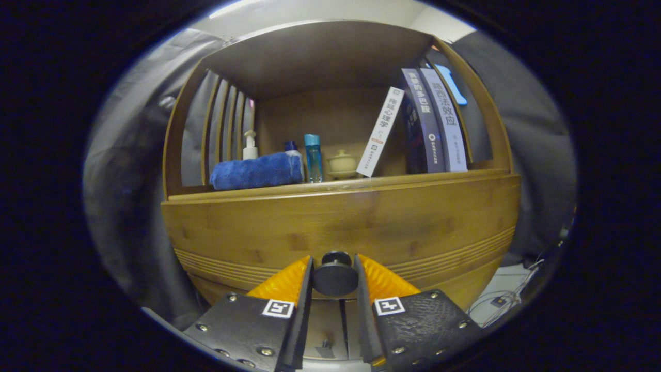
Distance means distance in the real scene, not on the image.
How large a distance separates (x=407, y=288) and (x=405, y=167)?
477 mm

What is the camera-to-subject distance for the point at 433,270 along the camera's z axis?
0.154 metres

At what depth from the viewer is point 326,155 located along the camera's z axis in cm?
51.7

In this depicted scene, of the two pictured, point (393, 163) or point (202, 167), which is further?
point (393, 163)

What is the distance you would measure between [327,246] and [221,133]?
399 mm

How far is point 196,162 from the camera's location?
497mm

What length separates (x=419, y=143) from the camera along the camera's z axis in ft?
1.005

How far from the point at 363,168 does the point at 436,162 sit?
0.153m

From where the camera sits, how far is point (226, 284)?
0.568 ft

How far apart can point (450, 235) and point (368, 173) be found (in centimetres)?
23.1

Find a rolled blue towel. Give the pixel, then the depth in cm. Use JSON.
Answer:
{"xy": [256, 172], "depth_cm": 27.3}

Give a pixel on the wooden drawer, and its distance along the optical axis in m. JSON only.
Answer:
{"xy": [341, 227], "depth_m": 0.153}

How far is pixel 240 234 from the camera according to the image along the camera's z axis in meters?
0.158

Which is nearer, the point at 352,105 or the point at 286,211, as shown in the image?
the point at 286,211

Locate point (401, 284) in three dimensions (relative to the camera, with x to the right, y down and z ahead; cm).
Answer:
(4.4, 6.9, 9.0)

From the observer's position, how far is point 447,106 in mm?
217

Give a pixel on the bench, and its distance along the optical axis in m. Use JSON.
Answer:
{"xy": [423, 180], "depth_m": 0.149}

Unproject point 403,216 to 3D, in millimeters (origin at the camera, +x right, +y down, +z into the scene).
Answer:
(64, 25, 148)

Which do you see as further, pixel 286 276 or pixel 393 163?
pixel 393 163

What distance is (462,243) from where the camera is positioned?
14.8 centimetres
